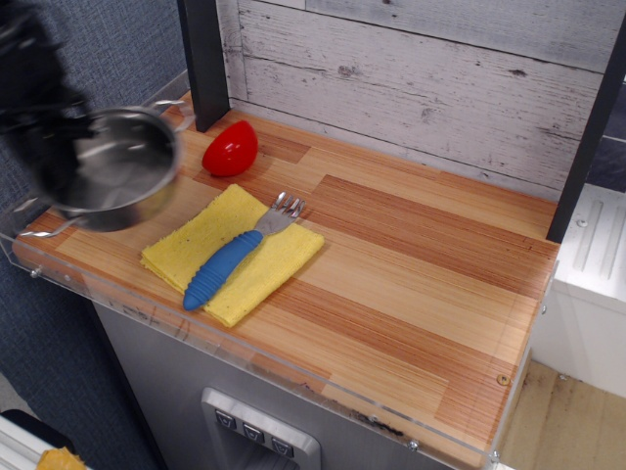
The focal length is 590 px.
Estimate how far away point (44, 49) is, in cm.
38.1
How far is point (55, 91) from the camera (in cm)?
37.9
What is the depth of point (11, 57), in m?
0.356
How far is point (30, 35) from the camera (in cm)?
36.9
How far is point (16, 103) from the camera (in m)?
0.370
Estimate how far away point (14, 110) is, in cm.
37.2
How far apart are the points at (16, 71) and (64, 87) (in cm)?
2.9
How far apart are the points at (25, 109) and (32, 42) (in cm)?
4.2
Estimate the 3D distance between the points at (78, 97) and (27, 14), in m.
0.058
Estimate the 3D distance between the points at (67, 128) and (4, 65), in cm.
5.1
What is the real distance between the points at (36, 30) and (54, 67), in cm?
2.5
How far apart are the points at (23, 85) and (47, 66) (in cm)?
2.5
